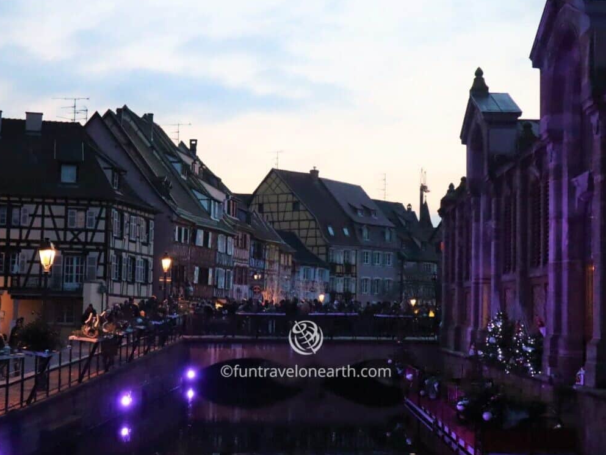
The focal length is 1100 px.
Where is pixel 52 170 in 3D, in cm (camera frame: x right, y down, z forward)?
(-1429, -327, 6317)

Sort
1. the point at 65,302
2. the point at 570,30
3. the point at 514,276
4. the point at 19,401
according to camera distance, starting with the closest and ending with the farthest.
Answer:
1. the point at 19,401
2. the point at 570,30
3. the point at 514,276
4. the point at 65,302

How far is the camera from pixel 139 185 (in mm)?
72644

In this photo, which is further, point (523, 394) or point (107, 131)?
point (107, 131)

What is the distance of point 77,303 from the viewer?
61.8 metres

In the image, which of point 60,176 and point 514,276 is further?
point 60,176

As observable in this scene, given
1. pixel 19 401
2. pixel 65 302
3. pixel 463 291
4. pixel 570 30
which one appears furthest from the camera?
pixel 65 302

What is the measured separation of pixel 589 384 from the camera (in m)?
27.3

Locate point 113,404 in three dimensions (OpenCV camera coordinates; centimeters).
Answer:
(-635, 592, 3711)

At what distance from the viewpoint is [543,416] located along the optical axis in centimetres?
2701

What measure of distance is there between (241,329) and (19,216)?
15.3 m

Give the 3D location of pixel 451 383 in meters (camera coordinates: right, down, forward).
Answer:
(5.09, 5.35, 37.88)

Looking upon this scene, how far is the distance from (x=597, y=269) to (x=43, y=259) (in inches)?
554

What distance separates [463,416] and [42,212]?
38.7 m

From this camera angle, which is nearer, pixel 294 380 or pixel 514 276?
pixel 514 276

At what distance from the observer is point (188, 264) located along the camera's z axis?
3087 inches

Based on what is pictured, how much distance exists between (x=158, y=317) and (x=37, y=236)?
14.5 metres

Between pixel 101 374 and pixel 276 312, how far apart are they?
24.5 metres

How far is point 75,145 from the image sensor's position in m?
64.1

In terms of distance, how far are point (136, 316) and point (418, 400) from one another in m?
12.8

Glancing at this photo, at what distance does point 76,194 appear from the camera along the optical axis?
62.2 meters

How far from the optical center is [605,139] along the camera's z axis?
1074 inches

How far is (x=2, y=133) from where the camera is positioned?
64511 mm
